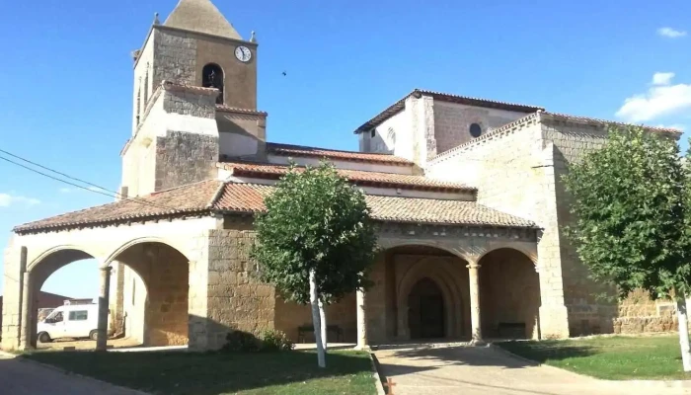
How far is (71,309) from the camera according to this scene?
25594 mm

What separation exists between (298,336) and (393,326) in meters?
3.90

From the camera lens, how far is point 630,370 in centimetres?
1267

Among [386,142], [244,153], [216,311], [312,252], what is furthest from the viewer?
[386,142]

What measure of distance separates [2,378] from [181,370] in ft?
12.9

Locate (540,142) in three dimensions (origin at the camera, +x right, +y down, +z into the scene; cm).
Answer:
(668, -188, 2061)

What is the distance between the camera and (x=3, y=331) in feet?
60.1

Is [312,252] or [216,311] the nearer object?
[312,252]

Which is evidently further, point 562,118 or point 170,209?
point 562,118

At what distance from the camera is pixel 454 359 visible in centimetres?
1538

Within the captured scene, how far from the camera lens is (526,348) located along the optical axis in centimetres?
1694

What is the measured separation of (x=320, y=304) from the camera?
593 inches

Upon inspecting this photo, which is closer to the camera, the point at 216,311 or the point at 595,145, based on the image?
the point at 216,311

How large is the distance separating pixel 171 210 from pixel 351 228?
19.0ft

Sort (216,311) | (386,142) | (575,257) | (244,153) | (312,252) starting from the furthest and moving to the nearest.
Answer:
1. (386,142)
2. (244,153)
3. (575,257)
4. (216,311)
5. (312,252)

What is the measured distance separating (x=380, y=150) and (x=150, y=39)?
11943 millimetres

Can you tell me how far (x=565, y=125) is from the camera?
2109 cm

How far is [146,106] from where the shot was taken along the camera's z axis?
81.5 feet

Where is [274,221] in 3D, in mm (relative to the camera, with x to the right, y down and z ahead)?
(-1594, 546, 13594)

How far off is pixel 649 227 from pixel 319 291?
7.23 metres

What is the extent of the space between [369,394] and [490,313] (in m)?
13.6

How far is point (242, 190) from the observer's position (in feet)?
60.8

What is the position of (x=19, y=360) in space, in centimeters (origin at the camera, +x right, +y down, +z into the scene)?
(-860, 431, 1587)
